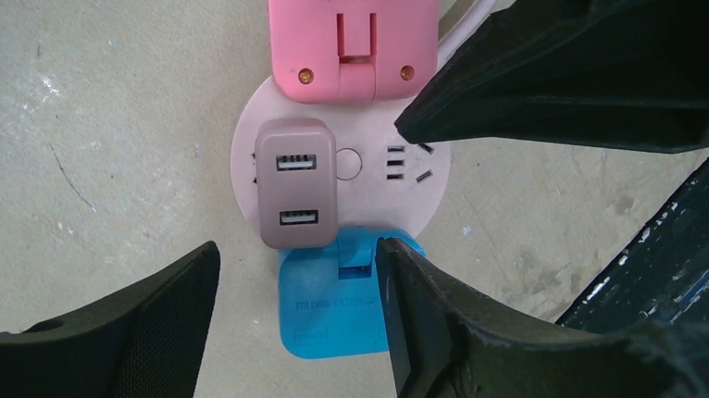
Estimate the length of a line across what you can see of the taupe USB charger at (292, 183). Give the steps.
Real span ~ 2.5 cm
Edges: (257, 184), (336, 182)
Span in pixels = sqrt((336 - 257)**2 + (184 - 182)**2) = 79 px
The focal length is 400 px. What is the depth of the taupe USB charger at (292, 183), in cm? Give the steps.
Depth = focal length * real span / span in pixels = 400 * 2.5 / 79 = 12.7 cm
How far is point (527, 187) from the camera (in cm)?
22.9
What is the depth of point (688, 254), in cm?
26.0
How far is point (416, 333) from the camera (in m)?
0.106
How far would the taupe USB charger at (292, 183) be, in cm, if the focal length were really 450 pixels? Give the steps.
Depth = focal length * real span / span in pixels = 450 * 2.5 / 79 = 14.2 cm
